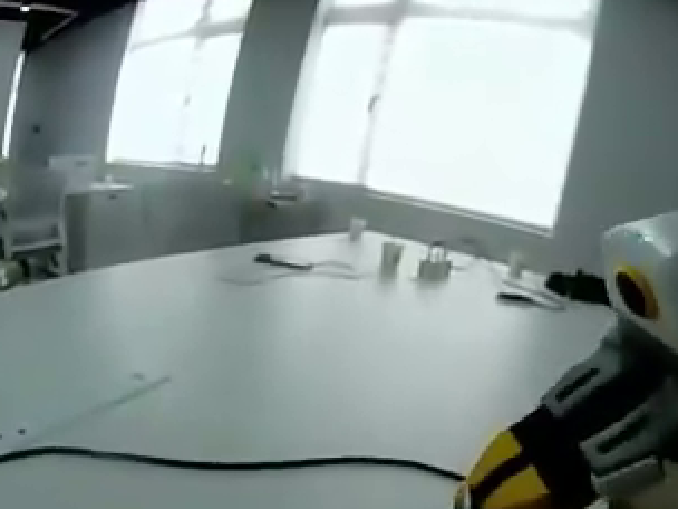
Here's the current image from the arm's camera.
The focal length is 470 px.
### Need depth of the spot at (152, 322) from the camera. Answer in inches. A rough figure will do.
Approx. 32 in.

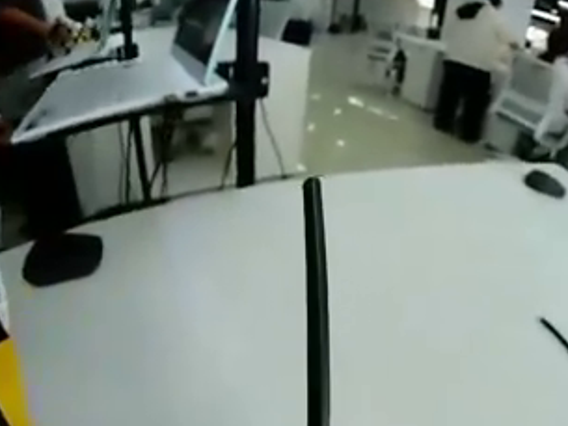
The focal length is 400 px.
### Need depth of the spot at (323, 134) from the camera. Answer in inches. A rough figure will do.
Approx. 118 in.

